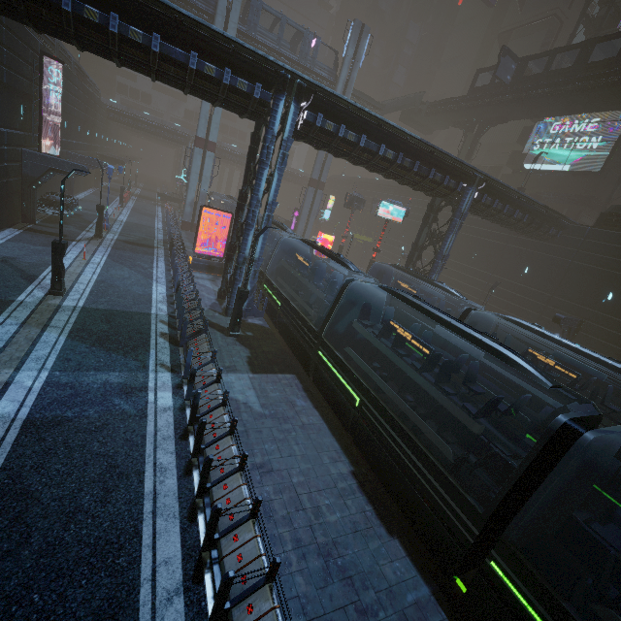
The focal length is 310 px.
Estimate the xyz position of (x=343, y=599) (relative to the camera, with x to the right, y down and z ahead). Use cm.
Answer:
(66, 589, 633)

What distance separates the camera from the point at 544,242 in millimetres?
28266

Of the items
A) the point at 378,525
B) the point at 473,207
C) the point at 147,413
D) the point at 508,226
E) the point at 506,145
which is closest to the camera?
the point at 378,525

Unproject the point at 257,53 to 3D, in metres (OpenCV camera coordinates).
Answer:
(-2.18, -10.57, 12.79)

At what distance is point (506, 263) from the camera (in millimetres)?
31016

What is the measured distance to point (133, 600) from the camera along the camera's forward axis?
212 inches

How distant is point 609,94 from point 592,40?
5.04 meters

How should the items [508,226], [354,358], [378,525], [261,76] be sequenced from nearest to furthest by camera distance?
1. [378,525]
2. [354,358]
3. [261,76]
4. [508,226]

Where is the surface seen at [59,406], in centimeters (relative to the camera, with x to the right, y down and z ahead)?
(-699, 266, 866)

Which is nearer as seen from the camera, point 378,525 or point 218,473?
point 218,473

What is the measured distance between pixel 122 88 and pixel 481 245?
308 ft

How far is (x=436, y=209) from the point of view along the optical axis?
2348cm

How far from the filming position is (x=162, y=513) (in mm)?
6836

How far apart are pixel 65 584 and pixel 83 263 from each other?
58.4 feet

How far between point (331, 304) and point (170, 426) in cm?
731

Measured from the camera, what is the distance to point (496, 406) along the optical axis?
7.47 metres

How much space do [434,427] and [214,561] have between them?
755cm

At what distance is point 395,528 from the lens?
8.20 metres

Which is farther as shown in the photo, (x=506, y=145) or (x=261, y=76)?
(x=506, y=145)

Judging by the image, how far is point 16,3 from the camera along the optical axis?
10.2 meters

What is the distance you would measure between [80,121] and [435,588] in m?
49.0

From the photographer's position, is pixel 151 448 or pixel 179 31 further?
pixel 179 31

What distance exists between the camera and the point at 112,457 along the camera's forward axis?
7703 millimetres
